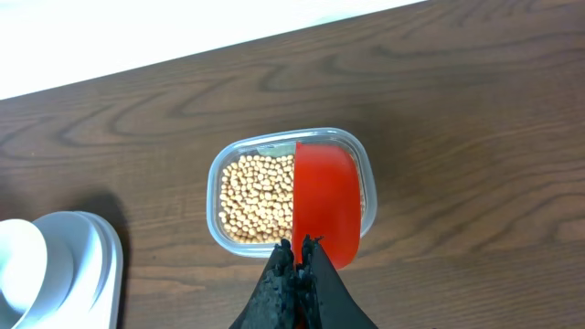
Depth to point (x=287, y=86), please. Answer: around 16.4 inches
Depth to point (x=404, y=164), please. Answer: around 13.5 inches
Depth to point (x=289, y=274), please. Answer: around 2.8 inches
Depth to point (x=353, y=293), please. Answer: around 11.8 inches
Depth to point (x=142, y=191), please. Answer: around 15.5 inches
